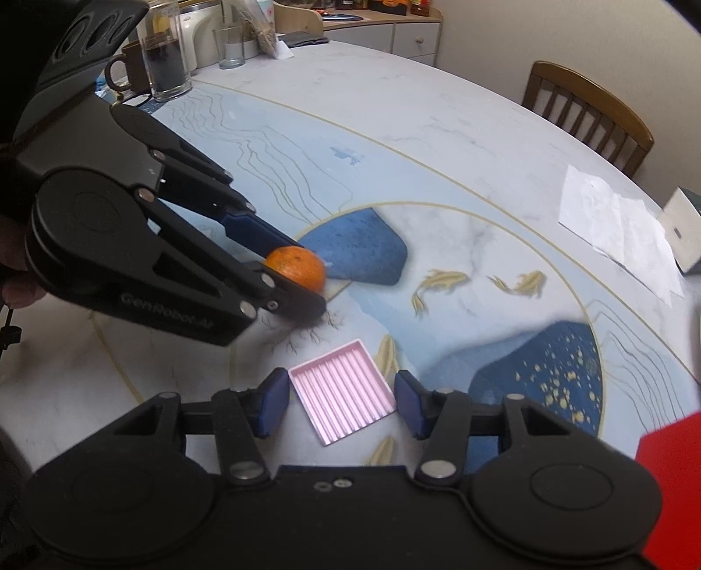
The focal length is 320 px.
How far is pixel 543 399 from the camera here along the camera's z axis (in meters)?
0.168

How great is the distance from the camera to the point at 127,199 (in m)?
0.093

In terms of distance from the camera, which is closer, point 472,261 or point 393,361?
point 393,361

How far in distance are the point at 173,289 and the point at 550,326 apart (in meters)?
0.223

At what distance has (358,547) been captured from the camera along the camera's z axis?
38 millimetres

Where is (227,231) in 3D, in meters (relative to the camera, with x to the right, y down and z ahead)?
(-0.063, -0.037, 0.169)

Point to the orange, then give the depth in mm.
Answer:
(302,268), 172 mm

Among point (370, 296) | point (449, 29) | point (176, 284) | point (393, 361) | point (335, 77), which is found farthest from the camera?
point (449, 29)

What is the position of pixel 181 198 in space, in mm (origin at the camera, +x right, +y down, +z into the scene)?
(-84, -53, 149)

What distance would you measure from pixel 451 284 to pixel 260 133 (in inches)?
9.86

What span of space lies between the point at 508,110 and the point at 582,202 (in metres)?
0.211

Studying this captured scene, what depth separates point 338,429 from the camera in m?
0.153

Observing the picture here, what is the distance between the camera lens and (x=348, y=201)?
0.815 feet

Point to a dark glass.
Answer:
(167, 66)

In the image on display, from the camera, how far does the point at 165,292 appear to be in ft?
0.282

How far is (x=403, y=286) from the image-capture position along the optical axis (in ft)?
0.682

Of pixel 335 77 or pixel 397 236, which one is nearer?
pixel 397 236

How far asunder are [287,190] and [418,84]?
31.8 centimetres

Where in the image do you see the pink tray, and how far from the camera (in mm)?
(344, 395), 155 mm

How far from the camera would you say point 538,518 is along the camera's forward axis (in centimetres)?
3.8
